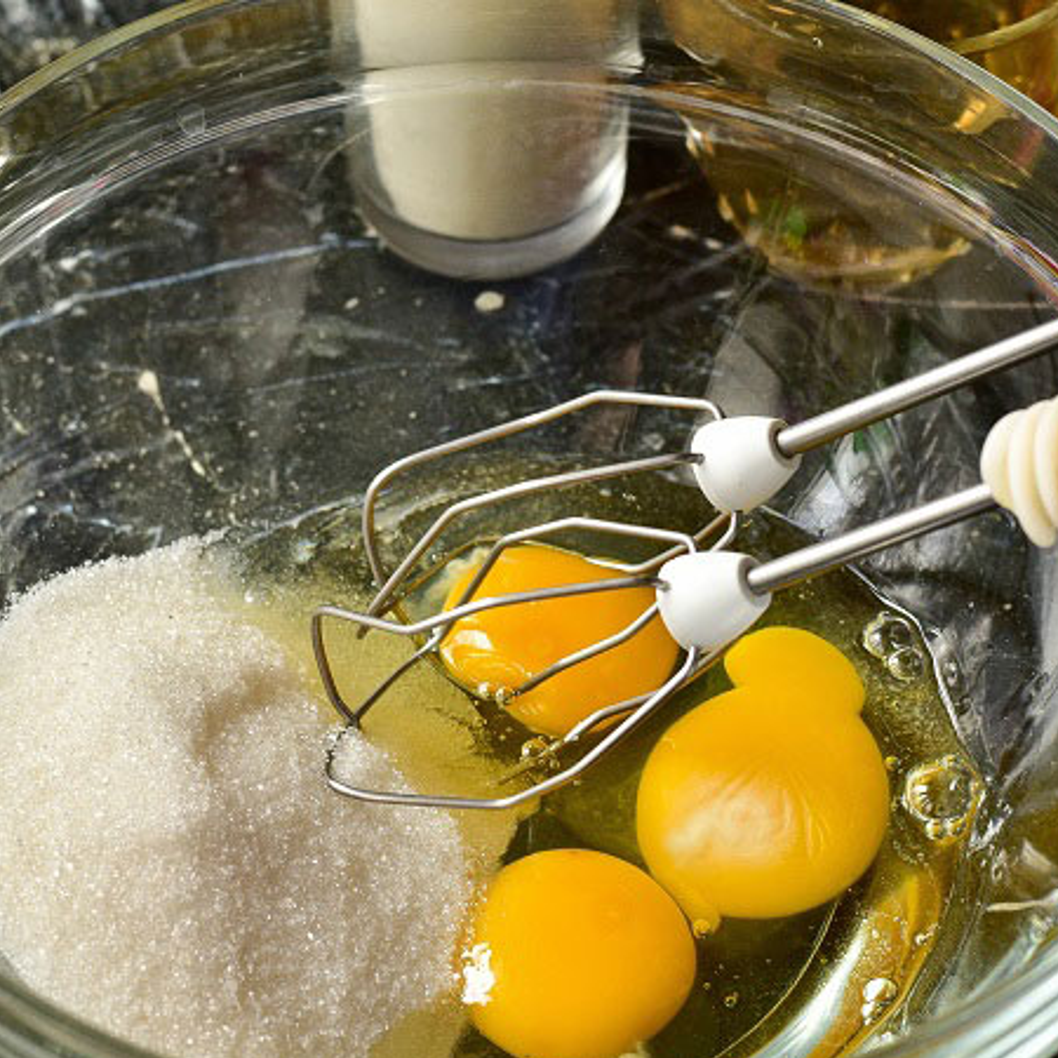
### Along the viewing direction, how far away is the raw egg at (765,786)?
48.6 centimeters

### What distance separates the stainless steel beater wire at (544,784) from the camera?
48.3 centimeters

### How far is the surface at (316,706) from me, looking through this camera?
51.2 centimeters

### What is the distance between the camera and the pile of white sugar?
47.4 centimeters

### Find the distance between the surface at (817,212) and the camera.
53.2 centimeters

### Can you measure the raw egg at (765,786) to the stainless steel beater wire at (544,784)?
3.6 centimeters

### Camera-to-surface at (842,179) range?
52.6 centimeters

